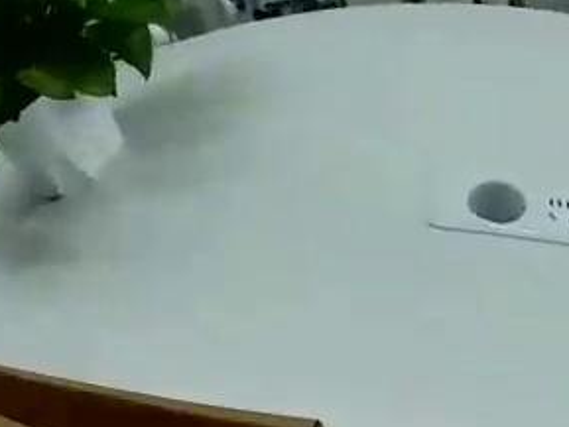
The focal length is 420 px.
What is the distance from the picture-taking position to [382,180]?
306 mm

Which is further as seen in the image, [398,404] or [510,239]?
[510,239]

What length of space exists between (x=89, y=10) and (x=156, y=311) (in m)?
0.315

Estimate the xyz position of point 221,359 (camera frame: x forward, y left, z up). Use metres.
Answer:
(0.226, 0.037, -0.082)

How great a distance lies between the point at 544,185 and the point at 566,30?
0.453m

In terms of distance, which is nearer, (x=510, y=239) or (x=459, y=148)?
(x=510, y=239)

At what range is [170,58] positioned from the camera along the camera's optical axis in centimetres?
83.7

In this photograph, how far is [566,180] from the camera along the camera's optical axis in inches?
10.18

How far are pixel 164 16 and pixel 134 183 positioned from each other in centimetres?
18.3

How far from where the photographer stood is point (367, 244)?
260 millimetres

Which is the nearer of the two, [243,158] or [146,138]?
[243,158]

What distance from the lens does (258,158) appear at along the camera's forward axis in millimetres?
380

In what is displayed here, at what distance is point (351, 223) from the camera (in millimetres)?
279

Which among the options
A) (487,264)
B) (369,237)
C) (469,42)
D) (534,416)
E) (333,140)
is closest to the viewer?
(534,416)

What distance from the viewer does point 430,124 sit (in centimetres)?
35.1

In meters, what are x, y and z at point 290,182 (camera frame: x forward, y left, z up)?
(0.336, -0.005, 0.026)

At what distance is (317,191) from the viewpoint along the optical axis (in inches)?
12.44

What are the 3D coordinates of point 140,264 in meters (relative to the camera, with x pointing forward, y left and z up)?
(0.316, 0.114, -0.037)

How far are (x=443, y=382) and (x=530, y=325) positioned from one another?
0.193 ft

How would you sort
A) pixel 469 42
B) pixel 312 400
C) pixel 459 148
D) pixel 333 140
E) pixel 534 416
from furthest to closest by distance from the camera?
pixel 469 42, pixel 333 140, pixel 459 148, pixel 312 400, pixel 534 416

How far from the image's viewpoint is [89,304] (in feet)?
0.986

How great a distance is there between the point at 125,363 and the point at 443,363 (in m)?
0.195

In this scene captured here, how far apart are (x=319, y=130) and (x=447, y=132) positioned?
117 millimetres
